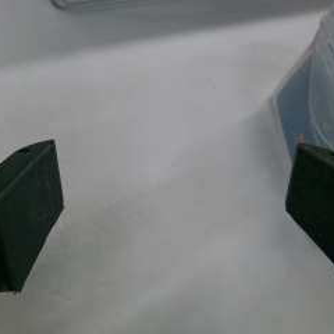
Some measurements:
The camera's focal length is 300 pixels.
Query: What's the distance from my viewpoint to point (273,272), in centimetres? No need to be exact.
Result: ~15 cm
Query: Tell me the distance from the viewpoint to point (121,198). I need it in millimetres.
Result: ~142 mm
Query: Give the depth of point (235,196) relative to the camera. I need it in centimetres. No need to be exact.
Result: ~16 cm
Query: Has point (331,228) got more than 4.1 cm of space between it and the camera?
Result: Yep
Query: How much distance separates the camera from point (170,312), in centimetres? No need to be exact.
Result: ~12 cm
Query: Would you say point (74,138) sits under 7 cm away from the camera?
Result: Nope
